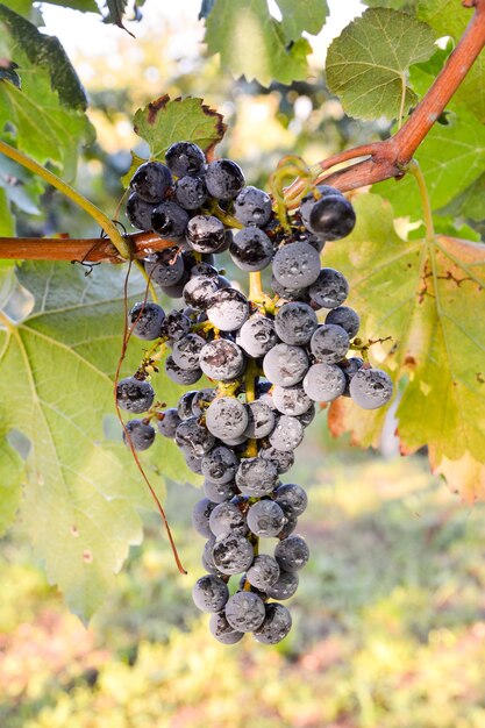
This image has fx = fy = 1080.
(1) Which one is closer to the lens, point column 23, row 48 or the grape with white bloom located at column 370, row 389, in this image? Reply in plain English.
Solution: The grape with white bloom located at column 370, row 389 sits closer.
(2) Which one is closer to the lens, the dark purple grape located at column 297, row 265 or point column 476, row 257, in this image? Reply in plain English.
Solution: The dark purple grape located at column 297, row 265 sits closer.
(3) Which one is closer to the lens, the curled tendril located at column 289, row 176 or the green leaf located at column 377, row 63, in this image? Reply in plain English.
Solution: The curled tendril sits closer.
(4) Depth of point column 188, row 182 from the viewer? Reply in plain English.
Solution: Around 368mm.
